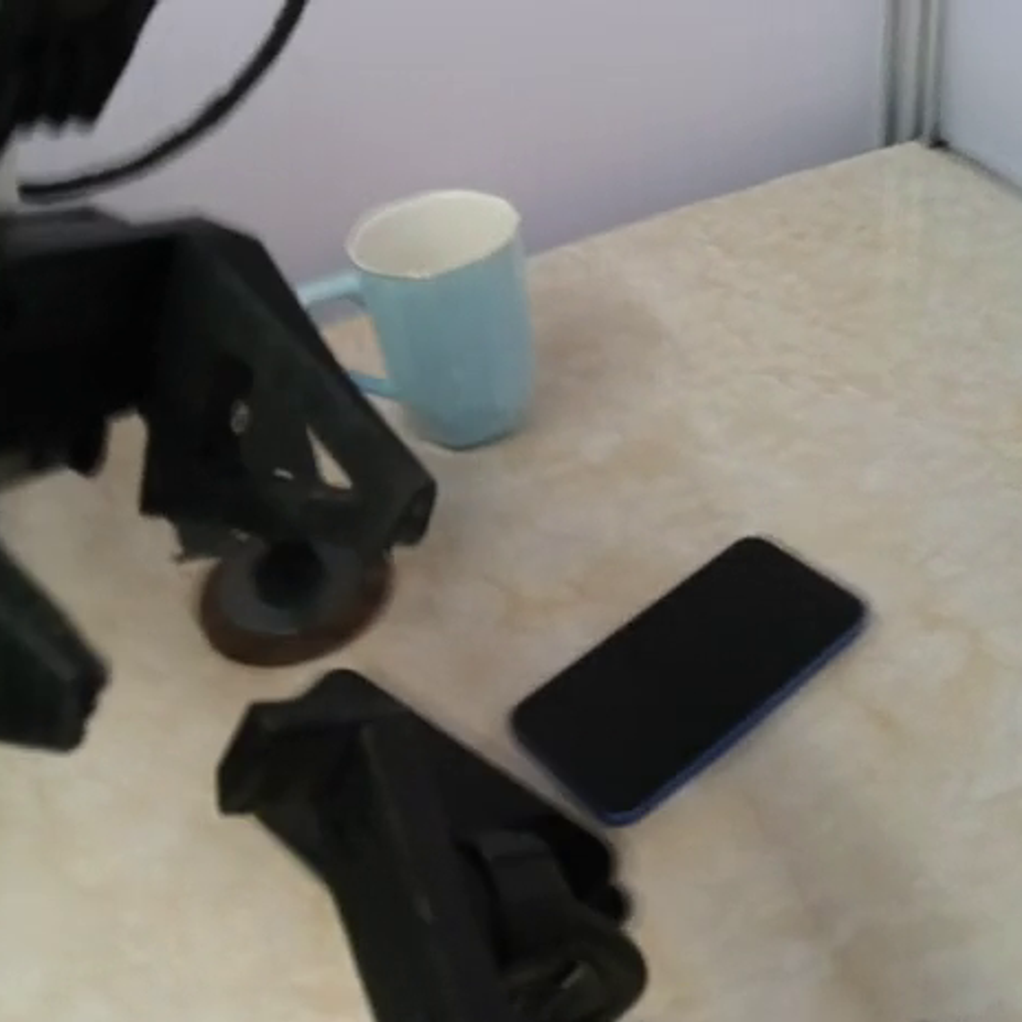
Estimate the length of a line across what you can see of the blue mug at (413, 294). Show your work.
Physical span ≈ 12.1 cm
Edges: (403, 202), (429, 438)
Span in pixels = √((429 − 403)² + (438 − 202)²) = 237 px
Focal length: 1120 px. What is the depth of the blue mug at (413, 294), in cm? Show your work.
Distance from the camera = focal length × physical span ÷ span in pixels = 1120 × 12.1 ÷ 237 = 57.2 cm
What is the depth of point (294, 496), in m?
0.230
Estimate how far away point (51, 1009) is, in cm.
38.3
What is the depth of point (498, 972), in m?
0.146
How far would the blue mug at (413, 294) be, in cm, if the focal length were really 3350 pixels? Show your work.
Distance from the camera = focal length × physical span ÷ span in pixels = 3350 × 12.1 ÷ 237 = 171.0 cm
